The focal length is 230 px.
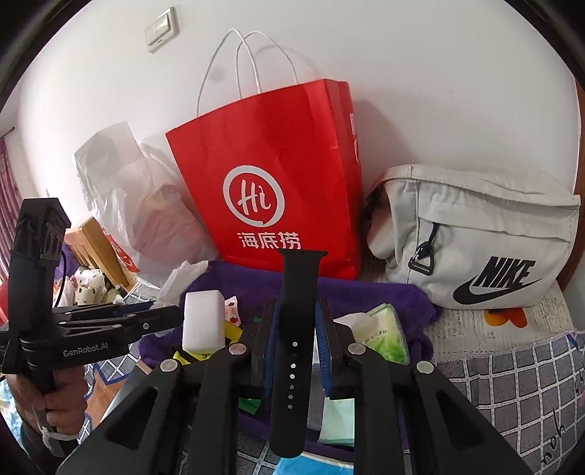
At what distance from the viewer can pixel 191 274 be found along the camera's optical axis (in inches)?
8.02

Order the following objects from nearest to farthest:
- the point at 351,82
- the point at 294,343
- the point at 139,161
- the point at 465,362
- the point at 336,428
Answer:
the point at 294,343, the point at 336,428, the point at 465,362, the point at 351,82, the point at 139,161

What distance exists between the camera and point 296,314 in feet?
0.401

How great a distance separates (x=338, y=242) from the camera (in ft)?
0.886

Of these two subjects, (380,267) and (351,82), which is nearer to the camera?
(351,82)

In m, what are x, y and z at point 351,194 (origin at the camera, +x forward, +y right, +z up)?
(0.248, 0.062, 0.063)

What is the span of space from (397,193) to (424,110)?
0.148 meters

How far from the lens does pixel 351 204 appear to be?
0.827 ft

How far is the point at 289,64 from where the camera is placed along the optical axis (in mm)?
247

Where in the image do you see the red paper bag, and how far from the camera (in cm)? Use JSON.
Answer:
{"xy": [278, 190], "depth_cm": 24.8}

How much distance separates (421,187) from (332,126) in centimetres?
11.3

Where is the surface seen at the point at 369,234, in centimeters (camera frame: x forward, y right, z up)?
(29.1, 9.6, 1.9)

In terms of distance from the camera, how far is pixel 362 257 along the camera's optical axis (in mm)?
331

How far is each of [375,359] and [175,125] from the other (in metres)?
0.485

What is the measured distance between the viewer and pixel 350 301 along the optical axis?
283mm

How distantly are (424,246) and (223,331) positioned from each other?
0.258 m

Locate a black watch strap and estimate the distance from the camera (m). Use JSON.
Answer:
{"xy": [296, 340], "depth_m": 0.114}

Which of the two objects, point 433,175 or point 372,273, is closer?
point 433,175

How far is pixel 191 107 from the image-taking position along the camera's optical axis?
1.060ft
